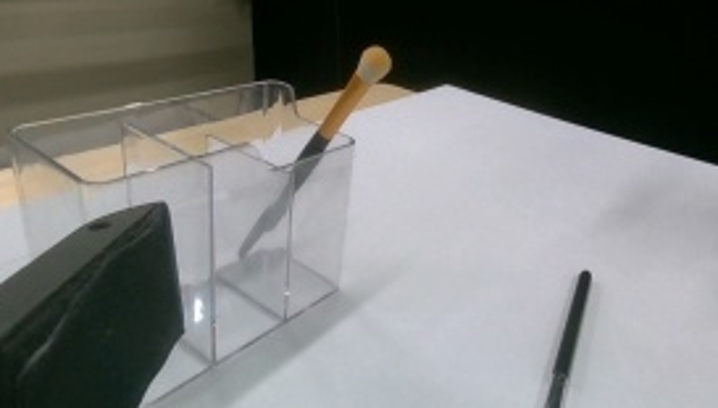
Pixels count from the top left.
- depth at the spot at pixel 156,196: 19.5 cm
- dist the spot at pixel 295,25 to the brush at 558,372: 136.2 cm
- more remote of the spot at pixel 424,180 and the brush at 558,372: the spot at pixel 424,180
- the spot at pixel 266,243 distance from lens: 24.8 cm
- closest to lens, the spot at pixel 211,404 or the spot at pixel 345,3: the spot at pixel 211,404
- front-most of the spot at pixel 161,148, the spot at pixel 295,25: the spot at pixel 161,148
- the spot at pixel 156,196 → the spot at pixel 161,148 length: 3.8 cm
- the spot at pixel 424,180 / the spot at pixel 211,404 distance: 25.5 cm
